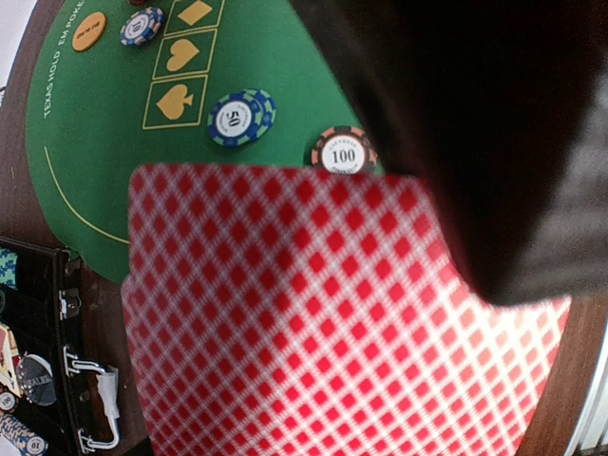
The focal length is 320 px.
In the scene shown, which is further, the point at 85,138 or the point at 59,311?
the point at 85,138

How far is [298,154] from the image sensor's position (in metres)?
0.21

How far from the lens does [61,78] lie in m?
0.24

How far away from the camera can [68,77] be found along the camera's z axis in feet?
0.80

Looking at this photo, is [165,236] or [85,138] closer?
[165,236]

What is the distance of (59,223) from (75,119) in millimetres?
104

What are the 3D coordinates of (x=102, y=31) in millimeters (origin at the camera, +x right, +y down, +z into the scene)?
(-219, -214, 235)

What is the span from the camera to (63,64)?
245 mm

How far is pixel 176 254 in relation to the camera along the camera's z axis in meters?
0.04

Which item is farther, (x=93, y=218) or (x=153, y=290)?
(x=93, y=218)

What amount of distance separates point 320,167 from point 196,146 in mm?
98

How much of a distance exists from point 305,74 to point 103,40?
228 millimetres

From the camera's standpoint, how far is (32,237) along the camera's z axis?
0.25 metres

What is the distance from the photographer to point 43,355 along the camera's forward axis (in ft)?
0.79

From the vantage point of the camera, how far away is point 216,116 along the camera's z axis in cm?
20.7

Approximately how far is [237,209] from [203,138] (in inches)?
8.02

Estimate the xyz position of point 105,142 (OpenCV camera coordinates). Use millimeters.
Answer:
(-182, -84, 233)

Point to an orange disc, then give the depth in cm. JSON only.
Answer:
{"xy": [90, 30], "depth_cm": 23.7}
